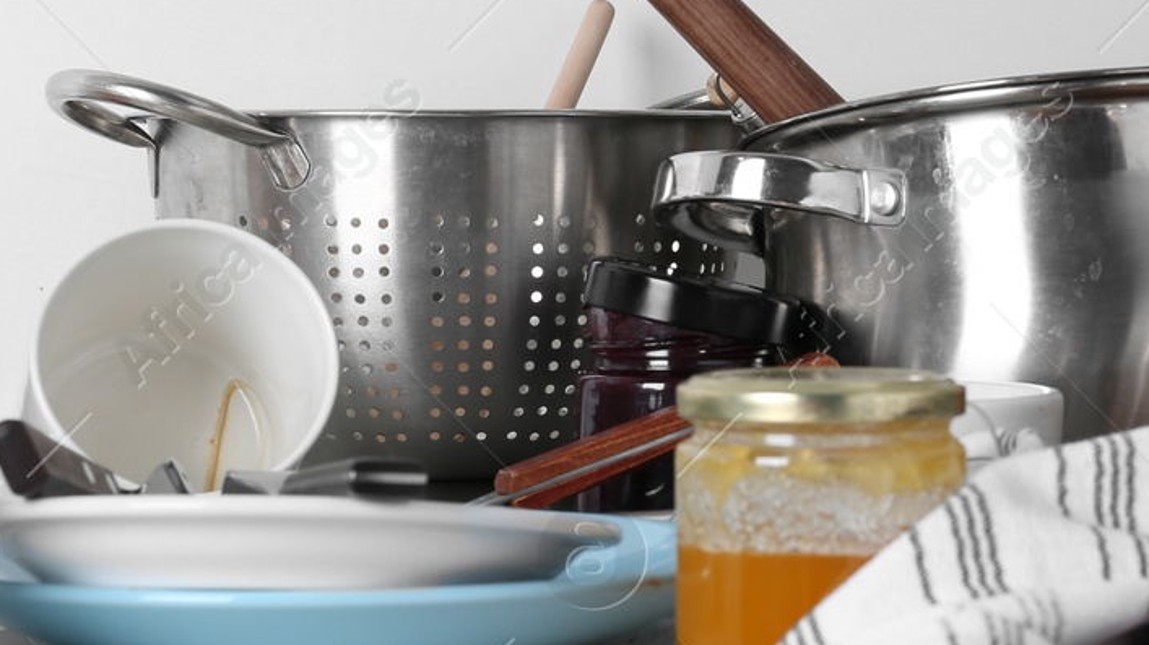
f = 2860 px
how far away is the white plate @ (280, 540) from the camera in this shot 87.2 centimeters or so.
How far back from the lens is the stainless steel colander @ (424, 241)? It's 120.6 centimeters away.
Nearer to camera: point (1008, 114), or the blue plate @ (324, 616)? The blue plate @ (324, 616), I think.
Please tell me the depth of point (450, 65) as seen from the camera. 151.2 centimeters or so.
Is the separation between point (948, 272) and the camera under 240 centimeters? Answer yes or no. yes
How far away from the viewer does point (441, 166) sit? Roughly 120.6 centimeters.
